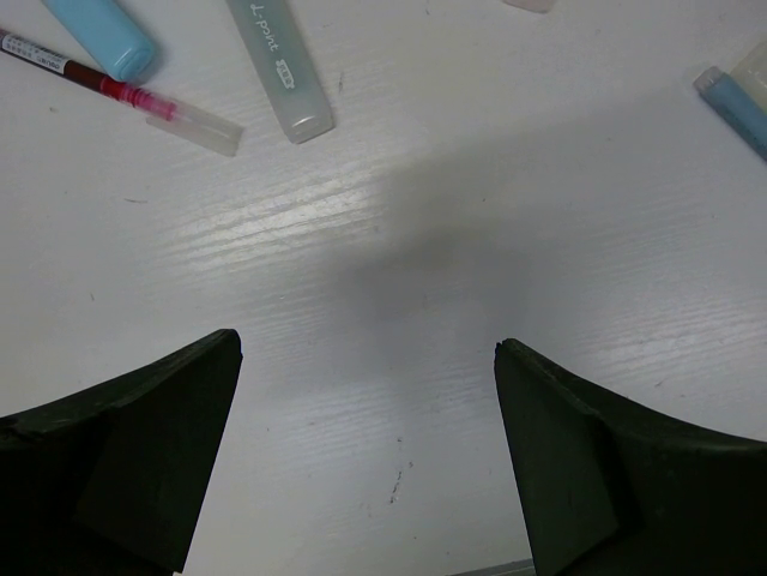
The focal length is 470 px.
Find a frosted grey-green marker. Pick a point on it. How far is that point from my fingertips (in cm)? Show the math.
Where the fingertips would meet: pixel (364, 345), depth ≈ 14.9 cm
Frosted grey-green marker: pixel (267, 27), depth ≈ 21.2 cm
Ahead = object depth - fingertip depth = 21.2 - 14.9 = 6.3 cm
Right of the fingertips ≈ -4.7 cm
Down from the fingertips ≈ -13.7 cm
Straight-line distance = √(ahead² + right² + down²) = √(6.3² + (-4.7)² + (-13.7)²) = 15.8 cm
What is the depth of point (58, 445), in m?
0.069
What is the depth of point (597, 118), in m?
0.220
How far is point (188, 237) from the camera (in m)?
0.235
